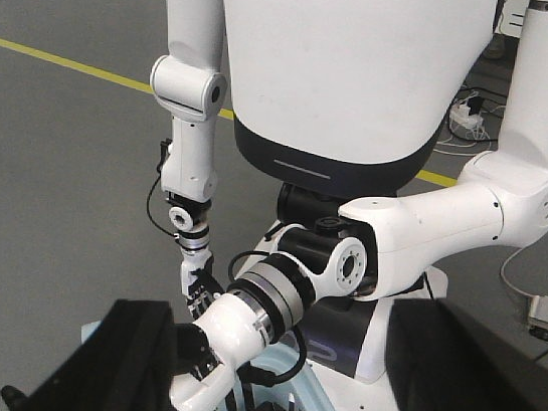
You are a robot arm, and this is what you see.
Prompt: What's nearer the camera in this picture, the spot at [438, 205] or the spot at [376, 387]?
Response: I'd say the spot at [438, 205].

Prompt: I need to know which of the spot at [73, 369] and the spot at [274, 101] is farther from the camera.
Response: The spot at [274, 101], I'd say.

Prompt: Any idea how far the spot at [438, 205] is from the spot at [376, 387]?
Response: Close to 55.0cm.

